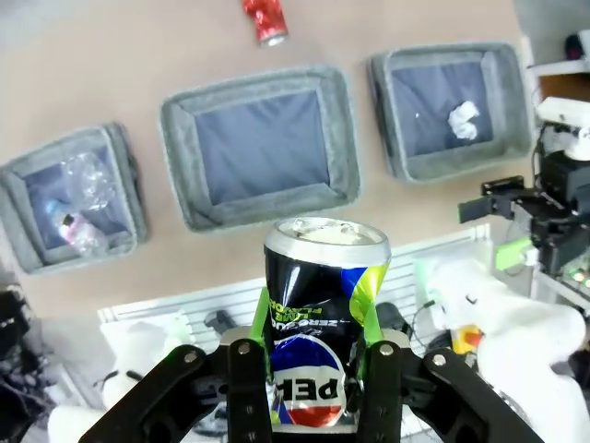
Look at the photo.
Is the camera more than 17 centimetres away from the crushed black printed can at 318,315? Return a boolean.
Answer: False
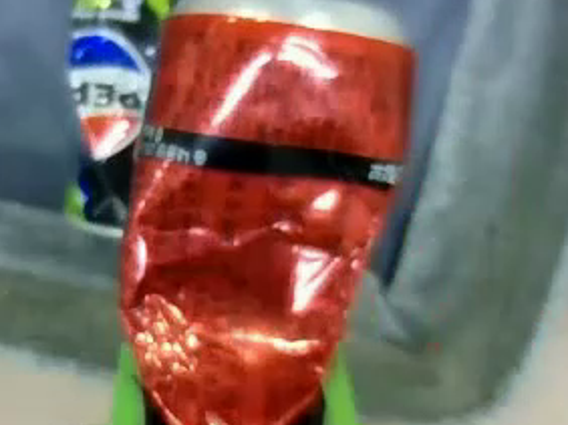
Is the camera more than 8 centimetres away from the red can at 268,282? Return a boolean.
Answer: True
